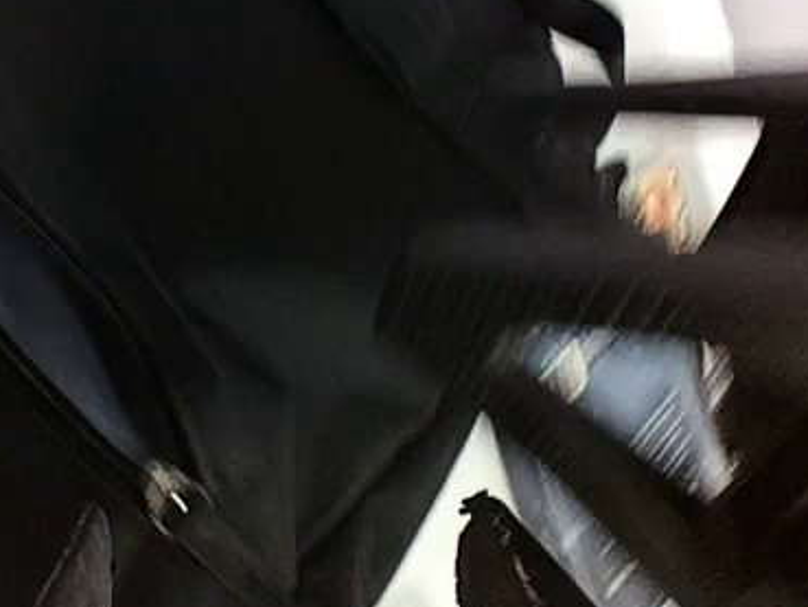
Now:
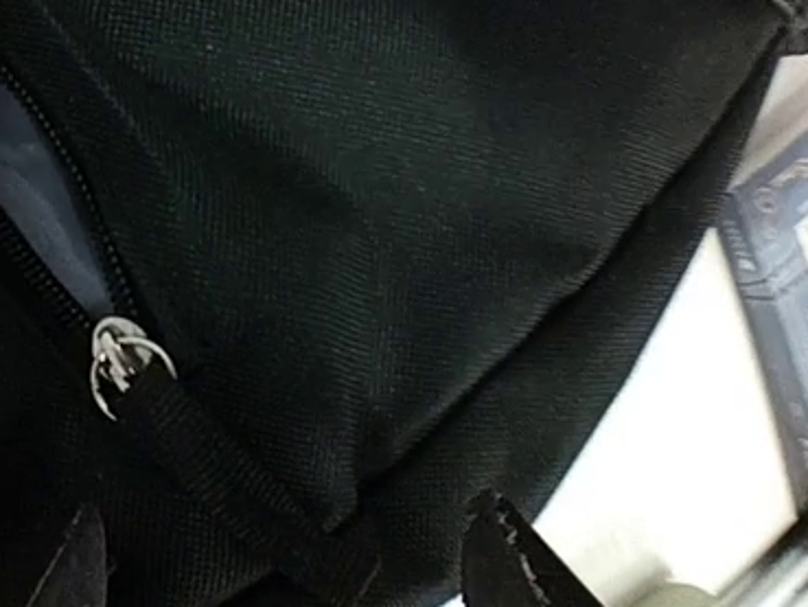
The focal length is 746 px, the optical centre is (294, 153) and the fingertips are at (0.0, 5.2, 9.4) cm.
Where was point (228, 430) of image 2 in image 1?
[237, 534]
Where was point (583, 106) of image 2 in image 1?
[421, 317]
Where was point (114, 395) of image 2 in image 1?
[170, 518]
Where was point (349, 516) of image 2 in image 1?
[295, 583]
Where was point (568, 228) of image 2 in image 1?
[407, 400]
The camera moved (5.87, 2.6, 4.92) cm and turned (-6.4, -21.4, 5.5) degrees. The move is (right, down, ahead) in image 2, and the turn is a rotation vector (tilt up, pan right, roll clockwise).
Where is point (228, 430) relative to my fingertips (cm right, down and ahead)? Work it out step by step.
Same point in image 1: (237, 534)
Lens distortion: noticeable, but triangulation still works here
With the camera's turn undone = (237, 534) rotated by (6.4, 21.4, -5.5) degrees = (552, 440)
Shift in x = 552 - 228 = 324 px
Pixels from centre = 552 - 294 = 258 px
Depth = (focal length * move right - pixels from centre * move ahead) / shift = (746 * 5.87 - 258 * 4.92) / 324 = (4379.02 - 1269.36) / 324 = 3109.66 / 324 = 9.6 cm
Right of the camera = (x - centre x) * depth / focal length = (228 - 294) * 9.6 / 746 = -0.8 cm
Down from the camera = (y - centre y) * depth / focal length = (430 - 153) * 9.6 / 746 = 3.6 cm
From the fingertips = (right, down, depth) - fingertips = (-0.8, 3.6, 9.6) - (0.0, 5.2, 9.4) = (-0.8, -1.6, 0.2) cm
Between the fingers? maybe
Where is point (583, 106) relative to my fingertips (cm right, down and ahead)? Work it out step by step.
Same point in image 1: (421, 317)
Lens distortion: small
With the camera's turn undone = (421, 317) rotated by (6.4, 21.4, -5.5) degrees = (752, 220)
Shift in x = 752 - 583 = 169 px
Pixels from centre = 752 - 294 = 458 px
Depth = (focal length * move right - pixels from centre * move ahead) / shift = (746 * 5.87 - 458 * 4.92) / 169 = (4379.02 - 2253.36) / 169 = 2125.66 / 169 = 12.6 cm
Right of the camera ≈ 5.1 cm
Down from the camera ≈ -0.8 cm
From the fingertips = (right, down, depth) - fingertips = (5.1, -0.8, 12.6) - (0.0, 5.2, 9.4) = (5.1, -6.0, 3.2) cm
Between the fingers? no
